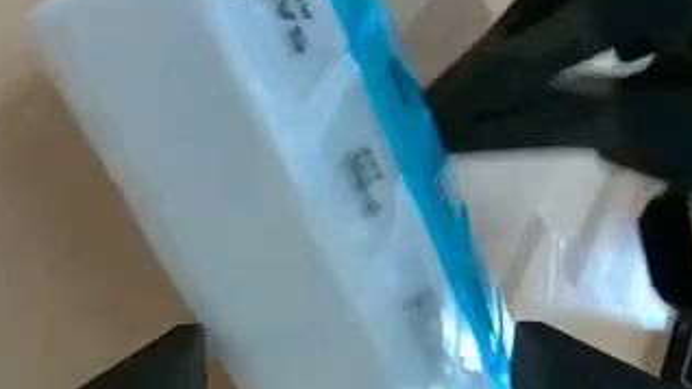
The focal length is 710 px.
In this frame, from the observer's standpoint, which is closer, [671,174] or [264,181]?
[264,181]

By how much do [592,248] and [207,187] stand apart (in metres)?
0.247

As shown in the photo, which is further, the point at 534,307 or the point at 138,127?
the point at 534,307

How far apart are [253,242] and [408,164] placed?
0.038 meters

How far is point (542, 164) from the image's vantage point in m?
0.285

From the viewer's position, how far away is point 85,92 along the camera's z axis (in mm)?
101

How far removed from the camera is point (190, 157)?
0.338 ft

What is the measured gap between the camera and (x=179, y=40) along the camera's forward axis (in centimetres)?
9.7

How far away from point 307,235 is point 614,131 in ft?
0.353

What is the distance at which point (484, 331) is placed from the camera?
144mm

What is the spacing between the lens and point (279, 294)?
0.110 metres

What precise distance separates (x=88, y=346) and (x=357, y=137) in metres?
0.068

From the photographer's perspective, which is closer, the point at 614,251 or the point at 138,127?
the point at 138,127

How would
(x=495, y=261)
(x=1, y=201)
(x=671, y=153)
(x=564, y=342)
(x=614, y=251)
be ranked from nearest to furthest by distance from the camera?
1. (x=564, y=342)
2. (x=1, y=201)
3. (x=671, y=153)
4. (x=495, y=261)
5. (x=614, y=251)

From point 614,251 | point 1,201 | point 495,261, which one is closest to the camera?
point 1,201

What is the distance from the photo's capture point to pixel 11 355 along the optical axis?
0.406 feet

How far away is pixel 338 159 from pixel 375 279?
0.067ft

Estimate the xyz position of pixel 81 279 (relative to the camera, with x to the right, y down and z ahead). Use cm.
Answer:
(-5.2, 1.7, 13.6)

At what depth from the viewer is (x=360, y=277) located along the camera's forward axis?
4.43 inches

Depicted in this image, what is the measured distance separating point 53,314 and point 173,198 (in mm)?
44

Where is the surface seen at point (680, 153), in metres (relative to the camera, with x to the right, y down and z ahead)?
(0.082, -0.010, 0.180)

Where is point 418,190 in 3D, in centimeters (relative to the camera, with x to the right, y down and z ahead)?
(1.3, -0.1, 13.4)

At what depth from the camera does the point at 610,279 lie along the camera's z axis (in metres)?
0.326
